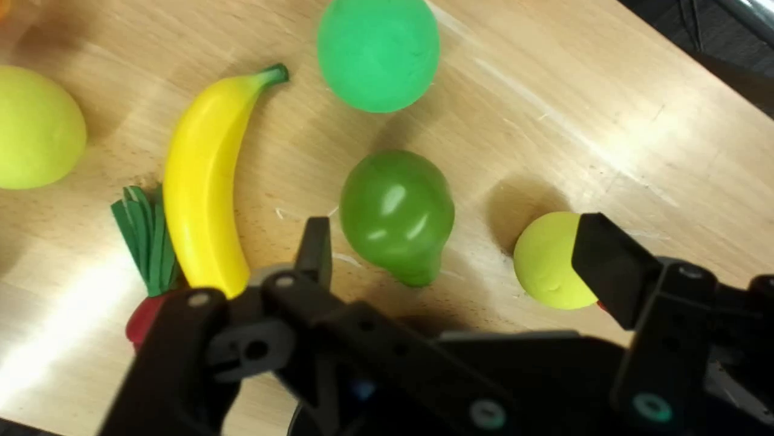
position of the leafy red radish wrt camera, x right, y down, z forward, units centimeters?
[-14.1, 1.0, 26.6]

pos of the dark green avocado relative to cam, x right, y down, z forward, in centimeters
[0.5, -0.6, 22.3]

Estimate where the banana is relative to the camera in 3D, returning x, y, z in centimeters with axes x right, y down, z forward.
[-9.7, -2.0, 23.7]

